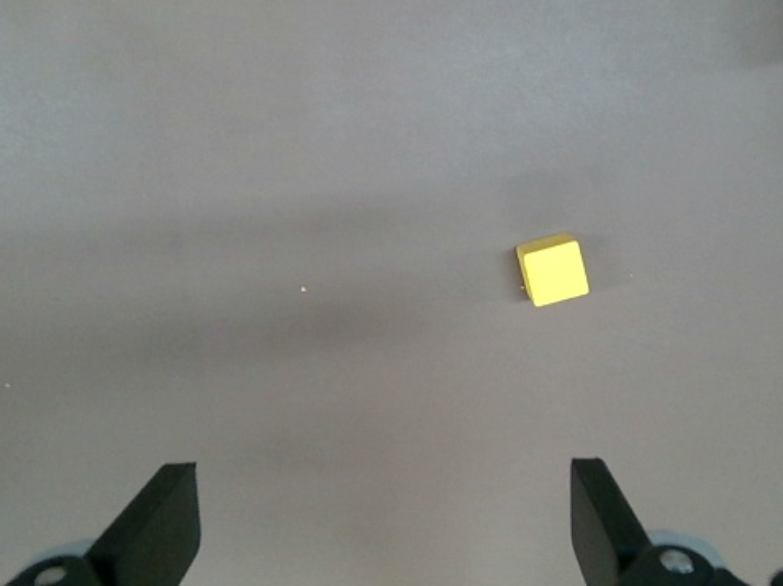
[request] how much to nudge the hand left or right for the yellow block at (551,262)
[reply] Estimate: 123 mm to the right.
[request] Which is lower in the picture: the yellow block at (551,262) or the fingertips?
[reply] In the picture, the fingertips appear lower than the yellow block at (551,262).
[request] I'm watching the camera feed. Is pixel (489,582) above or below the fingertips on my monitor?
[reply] Pixel (489,582) appears below the fingertips in the photo.
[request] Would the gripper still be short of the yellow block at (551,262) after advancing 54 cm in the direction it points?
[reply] no
